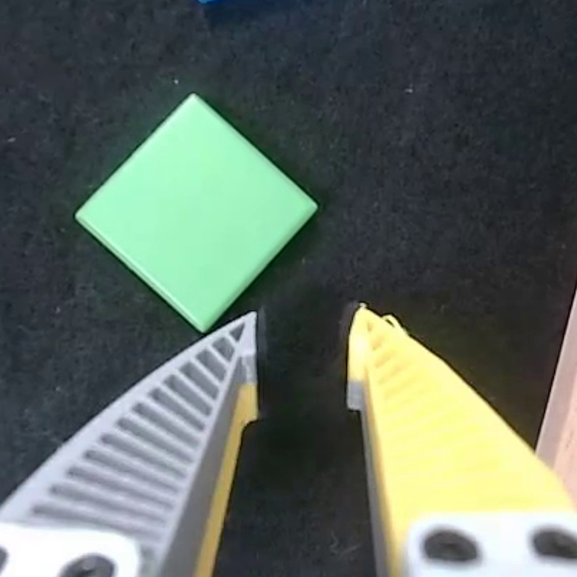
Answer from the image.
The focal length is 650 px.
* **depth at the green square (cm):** 13.0
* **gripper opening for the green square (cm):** 3.4
